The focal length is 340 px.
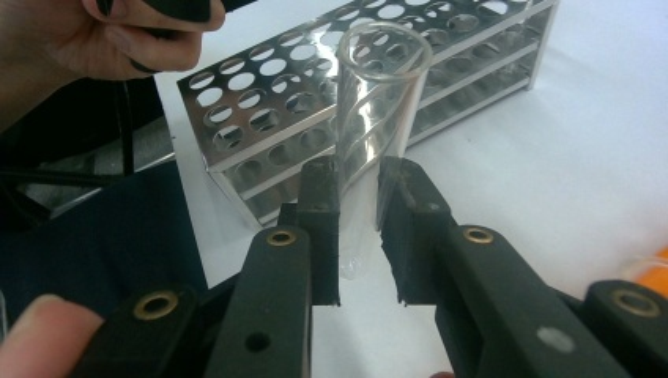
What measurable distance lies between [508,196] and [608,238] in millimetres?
56

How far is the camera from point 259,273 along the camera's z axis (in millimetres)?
64

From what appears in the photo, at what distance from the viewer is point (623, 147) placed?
0.222 m

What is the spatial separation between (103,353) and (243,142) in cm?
15.1

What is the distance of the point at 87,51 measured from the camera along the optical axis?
186 millimetres

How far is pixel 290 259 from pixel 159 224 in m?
0.303

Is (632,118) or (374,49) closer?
(374,49)

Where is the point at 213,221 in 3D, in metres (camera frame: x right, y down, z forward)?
(-0.089, 0.023, 0.255)

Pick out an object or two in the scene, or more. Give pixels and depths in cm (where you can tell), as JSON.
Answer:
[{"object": "clear glass test tube", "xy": [378, 118]}, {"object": "metal rack", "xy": [315, 103], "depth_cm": 19.9}]

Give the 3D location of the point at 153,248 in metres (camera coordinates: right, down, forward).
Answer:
(-0.165, 0.054, 0.314)

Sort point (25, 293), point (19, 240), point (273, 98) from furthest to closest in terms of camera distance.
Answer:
point (19, 240) → point (25, 293) → point (273, 98)

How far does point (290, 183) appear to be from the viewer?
234 millimetres

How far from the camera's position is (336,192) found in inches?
3.40

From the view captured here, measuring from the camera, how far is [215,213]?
26.0cm

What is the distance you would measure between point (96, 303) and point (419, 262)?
30.6 centimetres

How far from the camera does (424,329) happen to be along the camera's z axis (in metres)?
0.183

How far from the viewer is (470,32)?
0.208 metres

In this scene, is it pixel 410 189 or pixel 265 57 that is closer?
pixel 410 189
